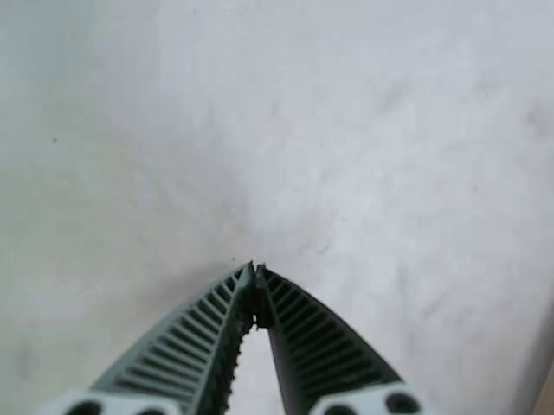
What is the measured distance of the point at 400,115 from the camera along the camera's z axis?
12.3 centimetres

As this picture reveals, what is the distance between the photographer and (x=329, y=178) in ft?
0.407

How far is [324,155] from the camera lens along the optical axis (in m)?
0.123

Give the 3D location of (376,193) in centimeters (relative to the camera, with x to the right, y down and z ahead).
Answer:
(3.5, -0.3, 12.5)

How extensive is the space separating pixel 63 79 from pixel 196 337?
0.087 metres

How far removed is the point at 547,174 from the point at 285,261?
8.9cm

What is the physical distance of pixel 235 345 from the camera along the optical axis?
10.2 centimetres

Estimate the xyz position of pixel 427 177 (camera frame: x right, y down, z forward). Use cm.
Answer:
(5.0, -0.8, 12.5)

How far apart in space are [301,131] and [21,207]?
0.297 feet

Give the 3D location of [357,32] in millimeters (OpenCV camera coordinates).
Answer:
(27, -52, 121)

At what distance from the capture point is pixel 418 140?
0.406ft

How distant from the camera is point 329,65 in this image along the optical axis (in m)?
0.121

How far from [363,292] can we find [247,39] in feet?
0.289

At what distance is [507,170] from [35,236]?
0.150 meters

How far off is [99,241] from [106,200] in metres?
0.013

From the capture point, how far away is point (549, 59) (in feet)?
0.404

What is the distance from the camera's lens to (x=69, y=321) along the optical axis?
127 mm

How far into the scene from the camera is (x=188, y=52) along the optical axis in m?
0.121
